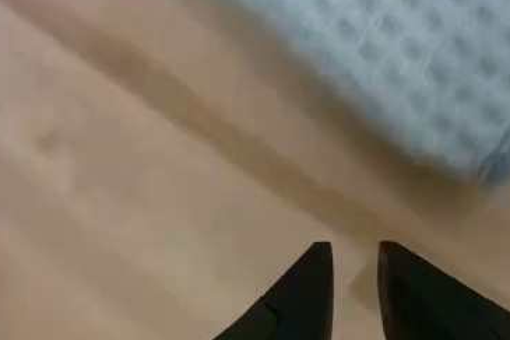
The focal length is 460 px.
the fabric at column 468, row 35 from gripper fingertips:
5.6 cm
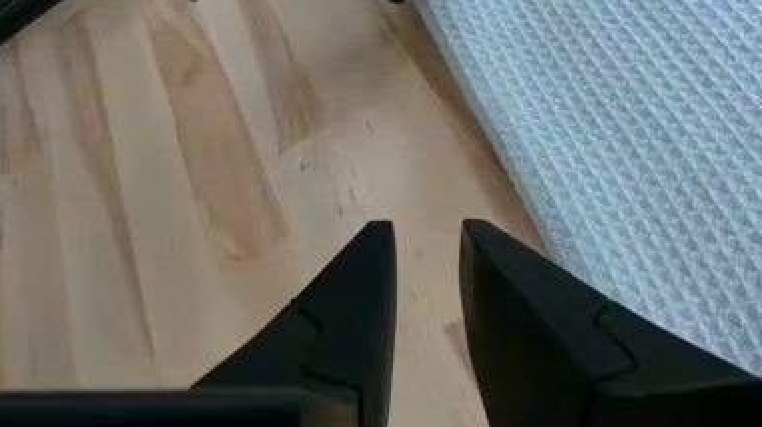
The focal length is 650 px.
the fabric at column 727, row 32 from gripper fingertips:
22.6 cm
